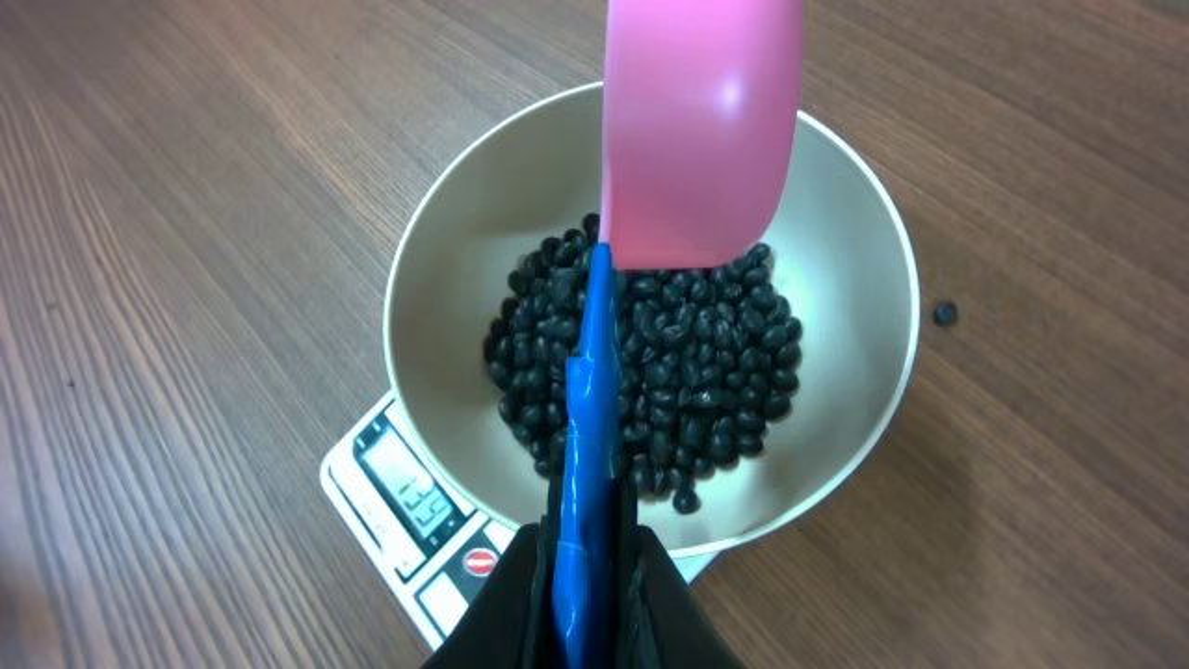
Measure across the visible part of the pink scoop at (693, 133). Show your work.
Actual size ≈ 3.7 cm
Edges: (603, 132), (791, 136)
Size in the image = √((791 - 603)² + (136 - 132)²) = 188 px
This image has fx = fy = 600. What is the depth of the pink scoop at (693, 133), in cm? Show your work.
Depth = focal length · actual size / size in the image = 600 · 3.7 / 188 = 11.8 cm
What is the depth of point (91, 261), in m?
0.377
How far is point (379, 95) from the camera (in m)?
0.388
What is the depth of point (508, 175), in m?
0.236
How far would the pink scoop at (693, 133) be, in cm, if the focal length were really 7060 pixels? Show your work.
Depth = focal length · actual size / size in the image = 7060 · 3.7 / 188 = 138.9 cm
